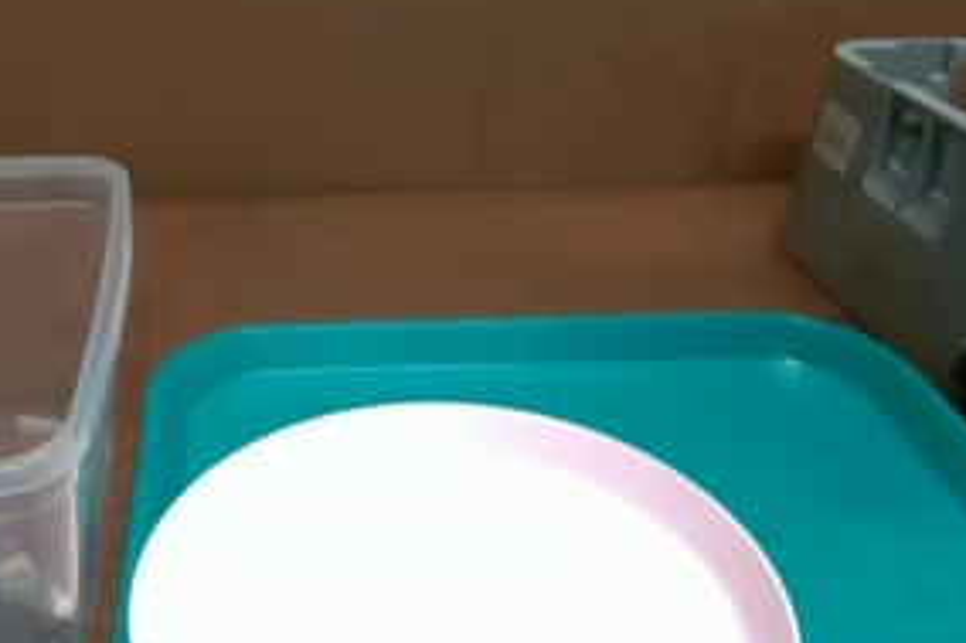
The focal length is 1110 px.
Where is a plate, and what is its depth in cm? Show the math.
Pixel: (460, 607)
Opposite edges: (130, 642), (785, 602)
Size in pixels = sqrt((785 - 130)^2 + (642 - 602)^2) = 656 px
Physical size: about 18.3 cm
Depth = focal length * physical size / size in pixels = 1110 * 18.3 / 656 = 31.0 cm
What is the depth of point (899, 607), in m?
0.341
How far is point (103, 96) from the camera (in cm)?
57.2
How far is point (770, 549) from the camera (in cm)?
36.3
